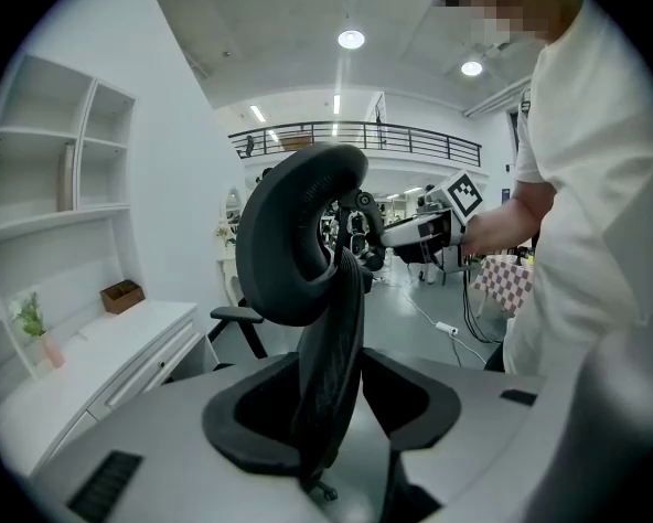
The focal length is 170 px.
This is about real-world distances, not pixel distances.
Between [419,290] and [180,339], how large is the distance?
281.0 centimetres

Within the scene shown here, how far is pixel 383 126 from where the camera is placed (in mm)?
3781

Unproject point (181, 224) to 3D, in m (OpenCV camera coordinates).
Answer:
(-1.197, -0.312, 1.104)

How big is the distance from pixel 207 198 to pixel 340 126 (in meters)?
4.301

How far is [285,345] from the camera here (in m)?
1.430

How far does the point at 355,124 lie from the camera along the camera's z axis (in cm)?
380.8

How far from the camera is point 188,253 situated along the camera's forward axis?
121.1cm

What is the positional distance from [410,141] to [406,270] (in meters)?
3.628

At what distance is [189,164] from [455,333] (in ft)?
9.717

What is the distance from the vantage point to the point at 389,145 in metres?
3.904

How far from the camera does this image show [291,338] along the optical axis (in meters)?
1.538

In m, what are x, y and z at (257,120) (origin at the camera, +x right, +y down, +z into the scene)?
(-2.904, -5.986, 5.542)

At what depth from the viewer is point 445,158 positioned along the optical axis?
144.86 inches

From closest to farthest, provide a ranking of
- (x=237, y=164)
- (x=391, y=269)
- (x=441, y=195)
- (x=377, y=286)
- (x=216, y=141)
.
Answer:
(x=441, y=195), (x=216, y=141), (x=237, y=164), (x=377, y=286), (x=391, y=269)

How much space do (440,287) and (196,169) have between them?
11.801 feet

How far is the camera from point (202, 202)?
4.542 feet

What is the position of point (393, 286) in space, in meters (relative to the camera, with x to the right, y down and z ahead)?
(1.112, 0.412, 2.645)

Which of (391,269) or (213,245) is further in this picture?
(391,269)

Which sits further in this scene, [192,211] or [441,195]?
[192,211]

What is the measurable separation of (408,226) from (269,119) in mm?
8352

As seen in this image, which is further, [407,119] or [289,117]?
[289,117]

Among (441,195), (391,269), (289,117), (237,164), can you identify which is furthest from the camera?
(289,117)

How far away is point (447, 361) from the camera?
108.5 centimetres
